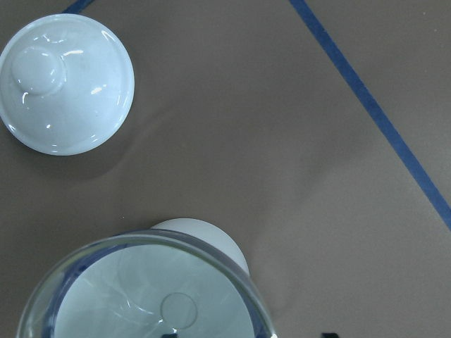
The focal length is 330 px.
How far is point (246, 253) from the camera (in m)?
0.246
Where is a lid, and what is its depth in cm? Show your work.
Pixel: (68, 80)
Edges: (66, 14), (66, 154)
Span in the image = 154 - 14 = 140 px
True span ~ 10.2 cm
Depth = focal length * true span / span in the image = 330 * 10.2 / 140 = 24.0 cm
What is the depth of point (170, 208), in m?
0.248
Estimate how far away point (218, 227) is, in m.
0.247
